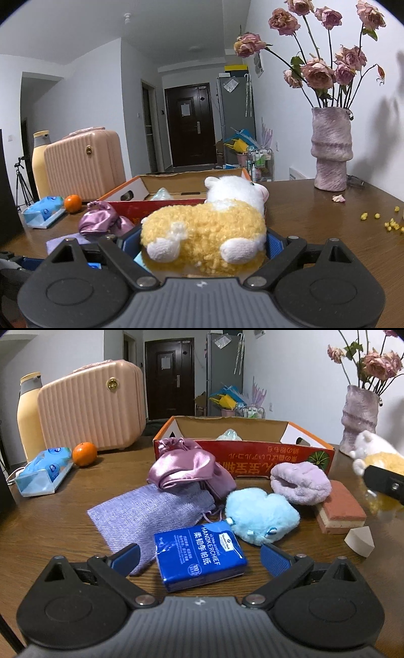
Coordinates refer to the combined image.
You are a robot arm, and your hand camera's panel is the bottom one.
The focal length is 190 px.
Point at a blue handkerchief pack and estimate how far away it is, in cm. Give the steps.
Location: (199, 555)
Edges: (157, 564), (240, 545)
Size in pixels = √((240 - 157)² + (564 - 545)²) = 85 px
Actual size ≈ 7.5 cm
Distance from the camera = focal length × actual size / size in pixels = 190 × 7.5 / 85 = 16.8 cm
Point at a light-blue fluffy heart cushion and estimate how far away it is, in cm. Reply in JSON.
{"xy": [260, 514], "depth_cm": 18.7}
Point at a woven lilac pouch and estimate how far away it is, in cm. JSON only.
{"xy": [149, 510], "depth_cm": 19.5}
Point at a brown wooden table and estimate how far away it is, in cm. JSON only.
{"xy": [63, 514], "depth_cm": 24.0}
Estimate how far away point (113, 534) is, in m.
0.174
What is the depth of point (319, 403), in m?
0.891
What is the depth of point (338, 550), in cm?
18.1
